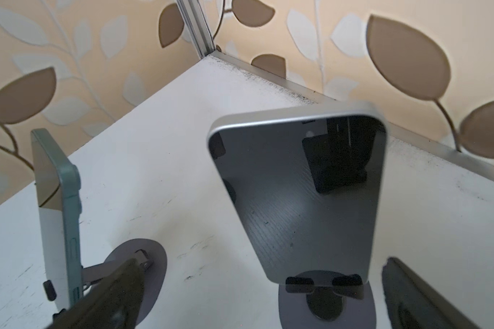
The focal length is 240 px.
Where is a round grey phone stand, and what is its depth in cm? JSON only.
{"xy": [327, 315], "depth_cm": 20.6}
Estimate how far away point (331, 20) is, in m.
0.31
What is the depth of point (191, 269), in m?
0.26
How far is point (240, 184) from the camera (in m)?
0.11
